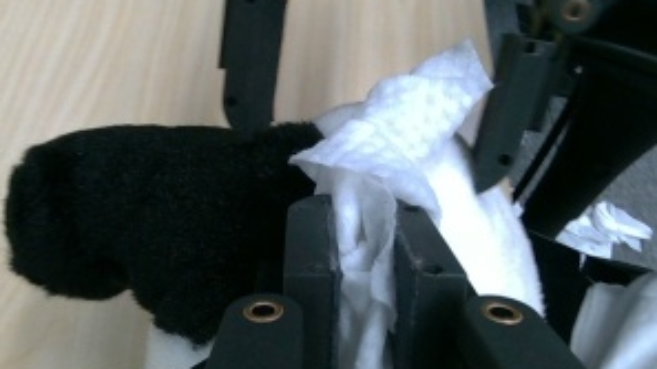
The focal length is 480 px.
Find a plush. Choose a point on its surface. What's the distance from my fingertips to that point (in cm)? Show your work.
Where the fingertips would meet: pixel (350, 235), depth ≈ 11.4 cm
Plush: pixel (144, 211), depth ≈ 10.2 cm
Ahead = object depth − fingertip depth = 10.2 − 11.4 = -1.2 cm
Right of the fingertips ≈ -4.4 cm
Down from the fingertips ≈ -0.6 cm
Total distance = √(ahead² + right² + down²) = √((-1.2)² + (-4.4)² + (-0.6)²) = 4.6 cm
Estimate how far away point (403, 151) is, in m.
0.093
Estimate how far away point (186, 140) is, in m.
0.112
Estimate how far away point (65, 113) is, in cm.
26.9
